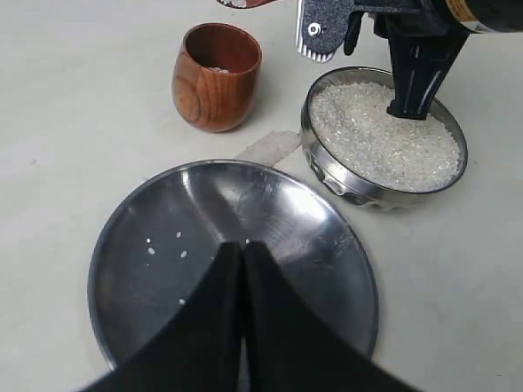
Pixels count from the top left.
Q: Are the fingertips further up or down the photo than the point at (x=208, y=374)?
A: The fingertips are further up in the photo.
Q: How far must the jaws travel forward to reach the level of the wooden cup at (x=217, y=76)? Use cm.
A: Something like 23.8 cm.
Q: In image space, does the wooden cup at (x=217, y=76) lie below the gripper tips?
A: No.
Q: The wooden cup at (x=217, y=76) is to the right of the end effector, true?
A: No.
